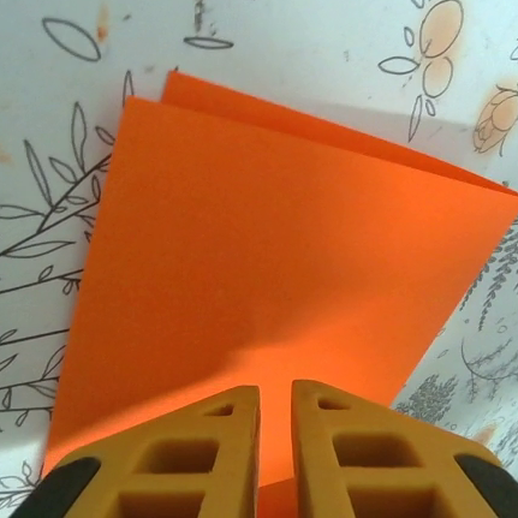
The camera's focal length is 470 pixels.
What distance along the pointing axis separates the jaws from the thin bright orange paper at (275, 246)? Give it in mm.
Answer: 10 mm
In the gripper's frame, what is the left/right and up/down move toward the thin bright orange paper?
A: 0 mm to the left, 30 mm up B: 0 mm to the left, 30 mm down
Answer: A
